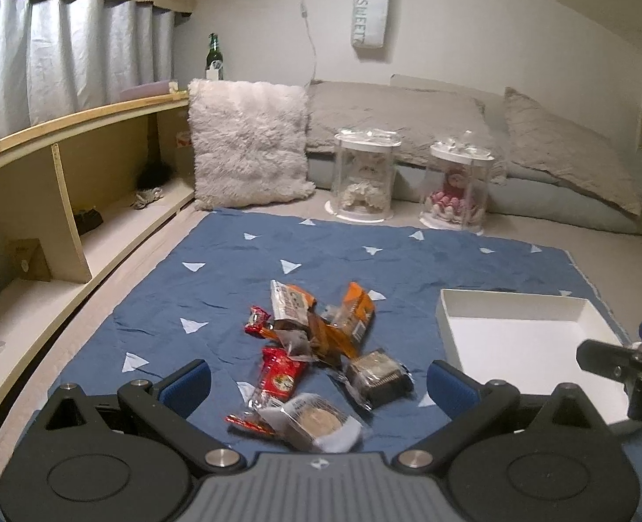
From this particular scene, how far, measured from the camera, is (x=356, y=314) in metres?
0.468

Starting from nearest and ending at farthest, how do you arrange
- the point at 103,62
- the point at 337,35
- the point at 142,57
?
1. the point at 103,62
2. the point at 142,57
3. the point at 337,35

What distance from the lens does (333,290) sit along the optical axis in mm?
575

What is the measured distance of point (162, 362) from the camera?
1.206 feet

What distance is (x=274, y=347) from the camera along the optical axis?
1.395ft

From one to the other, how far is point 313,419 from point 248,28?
146.2 cm

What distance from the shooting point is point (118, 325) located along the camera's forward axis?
41.1 centimetres

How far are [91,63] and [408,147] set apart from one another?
1.052 metres

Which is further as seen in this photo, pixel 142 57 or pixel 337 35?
pixel 337 35

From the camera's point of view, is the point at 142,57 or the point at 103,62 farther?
the point at 142,57

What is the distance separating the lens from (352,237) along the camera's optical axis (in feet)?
2.463

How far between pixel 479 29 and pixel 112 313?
1594 mm

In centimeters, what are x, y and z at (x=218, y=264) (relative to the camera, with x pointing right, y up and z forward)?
(-19.3, -0.5, 59.7)

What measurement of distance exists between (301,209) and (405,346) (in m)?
0.572

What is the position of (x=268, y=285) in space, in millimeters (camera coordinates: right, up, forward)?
(-92, -43, 562)

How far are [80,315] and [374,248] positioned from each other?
60.6 centimetres

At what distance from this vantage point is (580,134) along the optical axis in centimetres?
102.0

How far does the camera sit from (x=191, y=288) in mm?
521

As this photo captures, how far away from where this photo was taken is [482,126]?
106.6cm

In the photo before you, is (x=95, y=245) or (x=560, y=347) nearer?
(x=560, y=347)

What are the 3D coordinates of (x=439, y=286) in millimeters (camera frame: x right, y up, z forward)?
(226, -47, 595)

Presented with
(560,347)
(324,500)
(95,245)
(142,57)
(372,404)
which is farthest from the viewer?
(142,57)

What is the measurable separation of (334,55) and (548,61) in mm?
998
